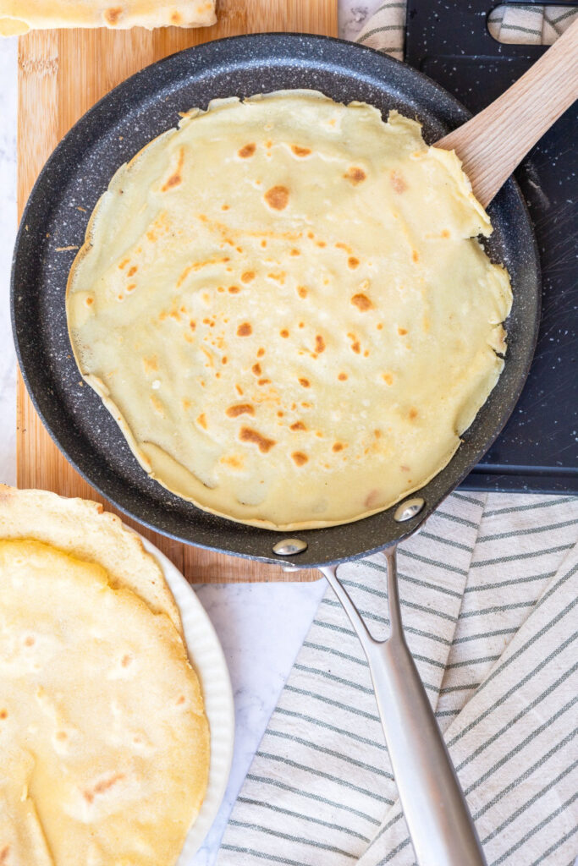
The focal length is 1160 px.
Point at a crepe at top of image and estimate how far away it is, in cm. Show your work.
Position in the image: (289, 309)
Edges: (167, 133), (417, 485)
Span in pixels = √((417 - 167)² + (485 - 133)²) = 432 px
True span ≈ 21.4 cm
Depth = focal length × true span / span in pixels = 1160 × 21.4 / 432 = 57.5 cm
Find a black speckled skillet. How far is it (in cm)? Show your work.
Position in the image: (90, 181)
Edges: (151, 523), (302, 38)
Span in pixels = √((302 - 151)² + (523 - 38)²) = 508 px
True span ≈ 25.8 cm
Depth = focal length × true span / span in pixels = 1160 × 25.8 / 508 = 58.9 cm
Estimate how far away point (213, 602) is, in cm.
62.3
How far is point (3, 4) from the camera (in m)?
0.594
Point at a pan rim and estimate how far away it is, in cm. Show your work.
Position in the image: (270, 534)
Edges: (162, 58), (374, 551)
Span in pixels = √((374 - 162)² + (551 - 58)²) = 537 px
True span ≈ 26.4 cm
Depth = focal length × true span / span in pixels = 1160 × 26.4 / 537 = 57.0 cm
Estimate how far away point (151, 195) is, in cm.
58.1
